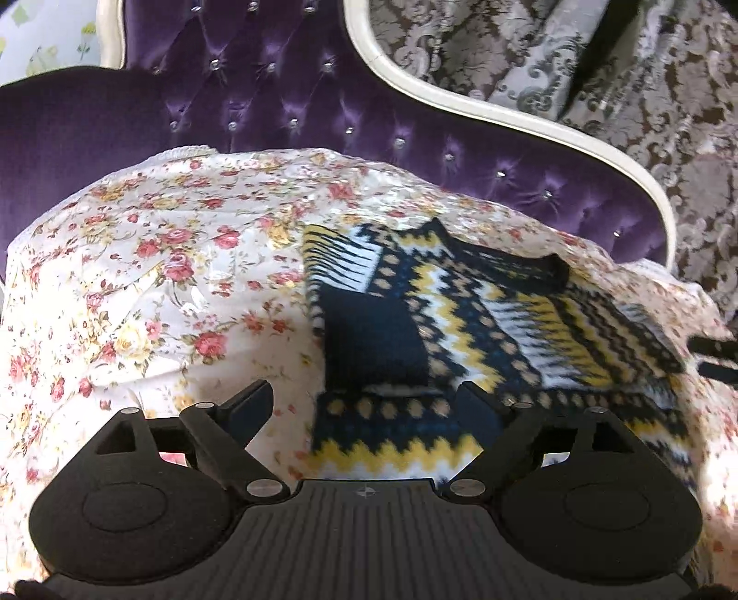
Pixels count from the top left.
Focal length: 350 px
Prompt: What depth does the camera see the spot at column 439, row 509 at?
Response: approximately 54 mm

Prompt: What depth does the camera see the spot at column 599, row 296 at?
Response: approximately 352 mm

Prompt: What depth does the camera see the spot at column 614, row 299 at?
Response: approximately 367 mm

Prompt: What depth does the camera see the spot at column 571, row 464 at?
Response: approximately 61 mm

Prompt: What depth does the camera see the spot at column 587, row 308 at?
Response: approximately 307 mm

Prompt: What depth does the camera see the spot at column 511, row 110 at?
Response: approximately 490 mm

